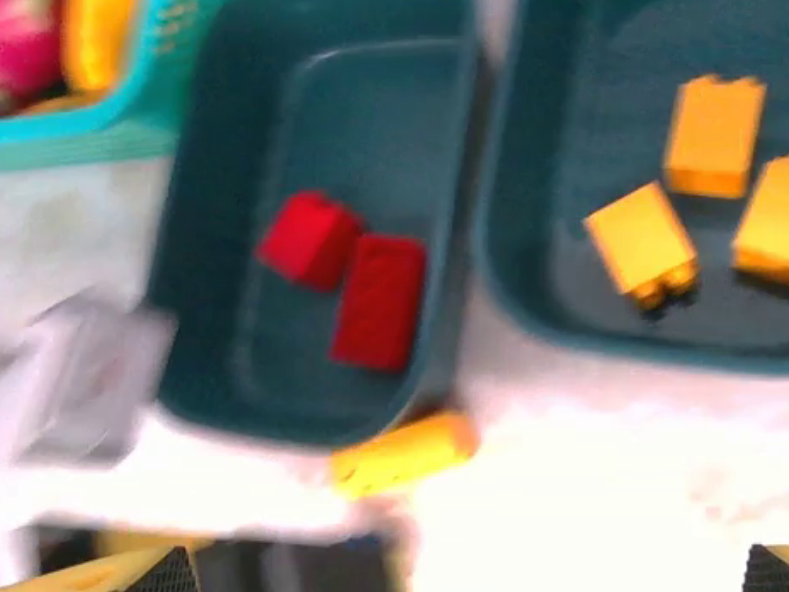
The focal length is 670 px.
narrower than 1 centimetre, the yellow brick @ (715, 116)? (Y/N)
N.
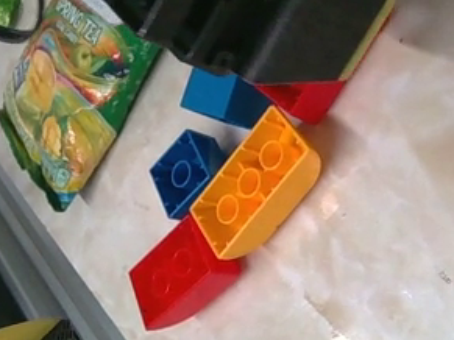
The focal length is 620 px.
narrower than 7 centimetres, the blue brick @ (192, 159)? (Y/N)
Y.
